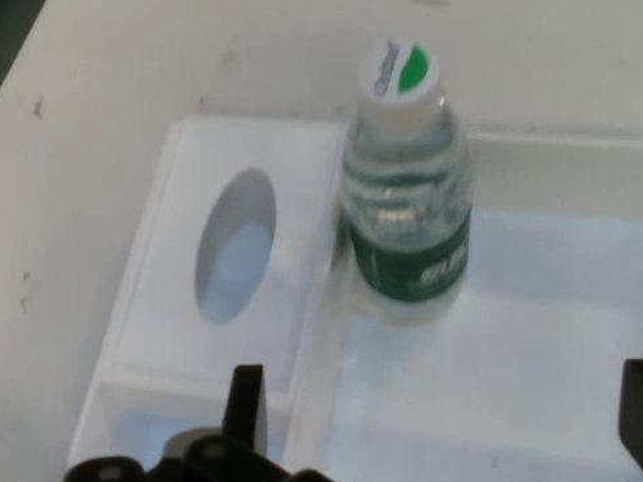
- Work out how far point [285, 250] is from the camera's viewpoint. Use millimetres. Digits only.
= 407
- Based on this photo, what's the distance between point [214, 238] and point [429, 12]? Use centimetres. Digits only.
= 24
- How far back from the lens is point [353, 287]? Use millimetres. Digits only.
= 465
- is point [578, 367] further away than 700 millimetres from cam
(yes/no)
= no
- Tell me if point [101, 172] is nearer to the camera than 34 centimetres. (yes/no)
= no
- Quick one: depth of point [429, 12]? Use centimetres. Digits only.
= 56
